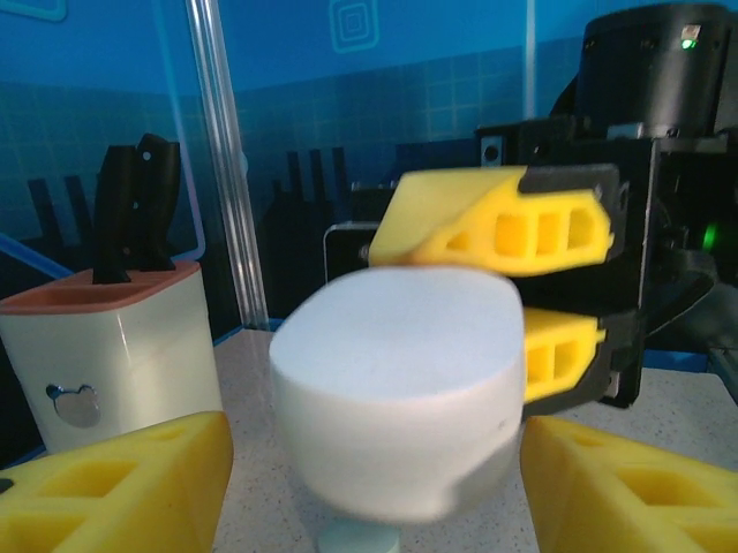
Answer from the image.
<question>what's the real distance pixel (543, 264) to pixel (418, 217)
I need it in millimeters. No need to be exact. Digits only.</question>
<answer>33</answer>
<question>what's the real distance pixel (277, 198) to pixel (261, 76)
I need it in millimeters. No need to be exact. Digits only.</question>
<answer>200</answer>
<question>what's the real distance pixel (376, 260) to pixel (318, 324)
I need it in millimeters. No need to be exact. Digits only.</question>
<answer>31</answer>
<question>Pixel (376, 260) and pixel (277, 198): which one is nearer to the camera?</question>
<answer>pixel (376, 260)</answer>
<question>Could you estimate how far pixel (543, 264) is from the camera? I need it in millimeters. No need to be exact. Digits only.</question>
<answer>108</answer>
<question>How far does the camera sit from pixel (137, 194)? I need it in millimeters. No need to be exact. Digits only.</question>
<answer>386</answer>
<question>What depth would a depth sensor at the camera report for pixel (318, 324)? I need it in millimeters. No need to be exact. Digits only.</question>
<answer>76</answer>
